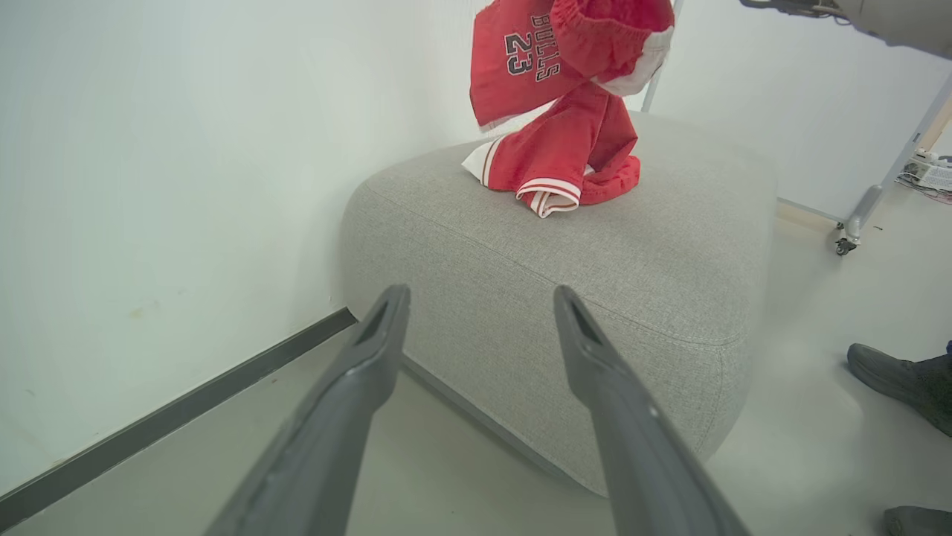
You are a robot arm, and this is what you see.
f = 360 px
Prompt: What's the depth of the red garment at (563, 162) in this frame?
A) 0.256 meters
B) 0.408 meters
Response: B)

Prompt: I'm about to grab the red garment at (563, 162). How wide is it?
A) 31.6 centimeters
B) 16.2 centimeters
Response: B)

